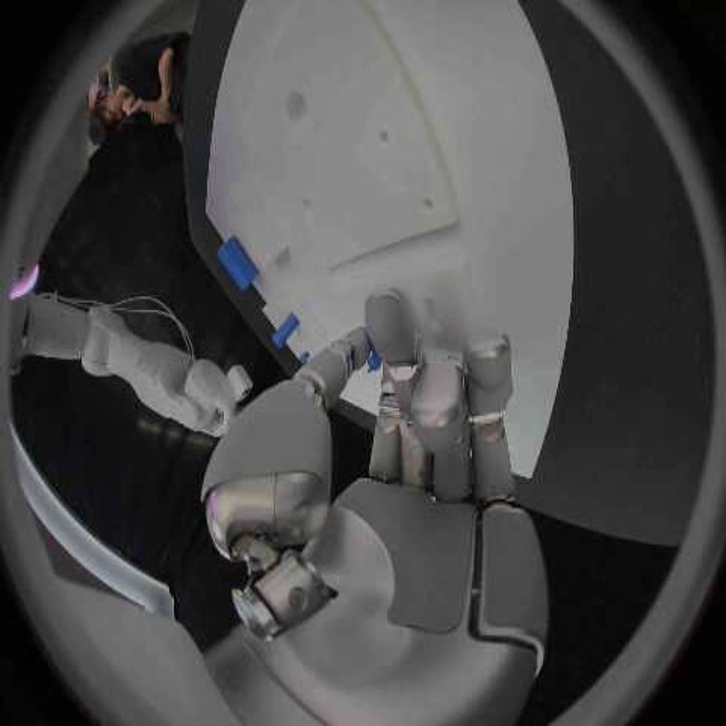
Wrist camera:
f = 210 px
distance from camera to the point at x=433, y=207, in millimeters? The point at x=433, y=207 is at a depth of 80 mm.
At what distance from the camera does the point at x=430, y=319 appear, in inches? In camera coordinates, the point at x=430, y=319 has a depth of 5.0 in.
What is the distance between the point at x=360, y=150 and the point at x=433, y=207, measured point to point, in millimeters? The real-world distance between the point at x=360, y=150 and the point at x=433, y=207 is approximately 41 mm.
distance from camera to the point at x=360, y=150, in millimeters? The camera sees the point at x=360, y=150 at a depth of 79 mm.
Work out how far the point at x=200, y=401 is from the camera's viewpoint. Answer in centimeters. The point at x=200, y=401 lies at roughly 31.3 cm from the camera.
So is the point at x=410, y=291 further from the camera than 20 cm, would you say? no
